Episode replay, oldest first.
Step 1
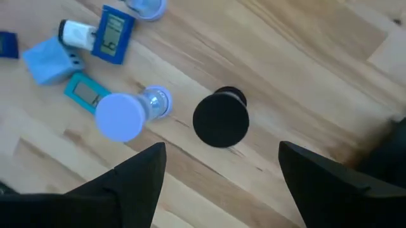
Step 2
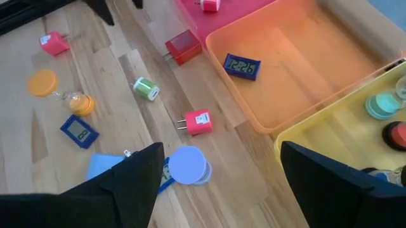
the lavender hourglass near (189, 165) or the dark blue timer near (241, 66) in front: The lavender hourglass.
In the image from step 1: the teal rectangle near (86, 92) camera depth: 27.1 centimeters.
